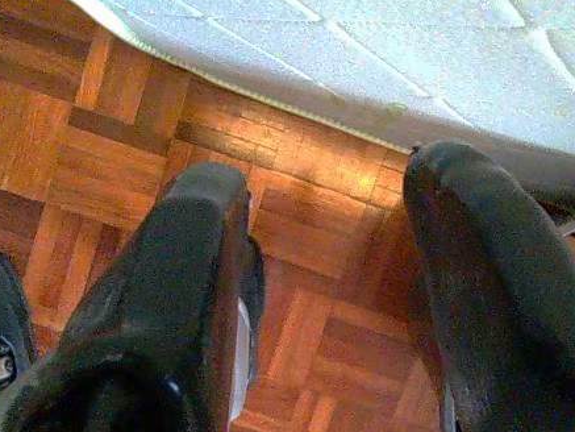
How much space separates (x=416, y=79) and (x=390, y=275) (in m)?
0.394

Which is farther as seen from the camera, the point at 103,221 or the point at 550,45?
the point at 103,221

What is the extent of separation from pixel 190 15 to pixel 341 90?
142 mm

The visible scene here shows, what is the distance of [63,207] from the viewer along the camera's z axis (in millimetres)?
683

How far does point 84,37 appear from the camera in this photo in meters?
0.666

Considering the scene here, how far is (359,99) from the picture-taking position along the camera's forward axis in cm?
45.7

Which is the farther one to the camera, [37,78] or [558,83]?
[37,78]

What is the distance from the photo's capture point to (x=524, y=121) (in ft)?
1.122

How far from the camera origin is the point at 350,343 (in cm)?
69.3

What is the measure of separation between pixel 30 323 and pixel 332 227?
398mm

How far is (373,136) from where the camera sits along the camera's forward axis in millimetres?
655

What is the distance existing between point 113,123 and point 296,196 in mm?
243

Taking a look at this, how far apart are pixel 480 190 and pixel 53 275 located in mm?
702

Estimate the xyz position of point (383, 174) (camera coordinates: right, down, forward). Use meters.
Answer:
(0.121, -0.052, 0.671)

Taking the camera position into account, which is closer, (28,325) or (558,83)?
(558,83)

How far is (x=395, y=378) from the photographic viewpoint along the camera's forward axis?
2.283 ft

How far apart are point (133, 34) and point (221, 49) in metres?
0.133

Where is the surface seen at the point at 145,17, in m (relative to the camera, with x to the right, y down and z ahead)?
(-0.109, -0.152, 0.421)

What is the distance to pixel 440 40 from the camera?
24.2 centimetres

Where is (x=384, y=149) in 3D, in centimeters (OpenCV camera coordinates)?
(12.2, -8.3, 66.8)

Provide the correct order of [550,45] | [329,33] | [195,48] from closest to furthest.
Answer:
[550,45], [329,33], [195,48]

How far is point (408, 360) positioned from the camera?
0.693 meters

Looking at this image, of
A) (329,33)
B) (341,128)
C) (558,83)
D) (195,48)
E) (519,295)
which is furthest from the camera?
(341,128)
